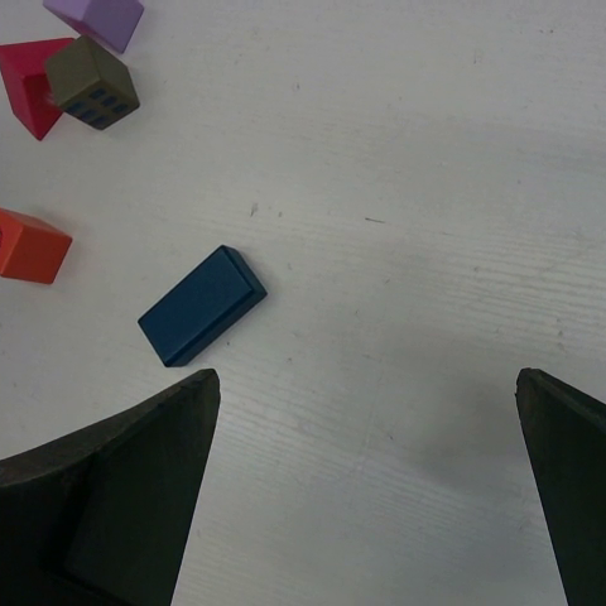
Going to the purple block located at (119,24) after the orange-red cube located at (13,243), would the gripper head left or right? Answer in JSON.
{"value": "right"}
Suppose the image is mirrored across its vertical midline. Is the orange-red cube located at (13,243) then left or right of centre? Answer in JSON.
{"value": "right"}
If this photo were mirrored top-to-bottom, would the purple block located at (119,24) appear on the left or right of the blue block located at (222,289)? Answer in JSON.
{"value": "left"}
After a quarter turn clockwise of the image, which of the blue block located at (222,289) or the purple block located at (119,24) lies closer to the left edge? Answer in JSON.
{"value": "the blue block"}
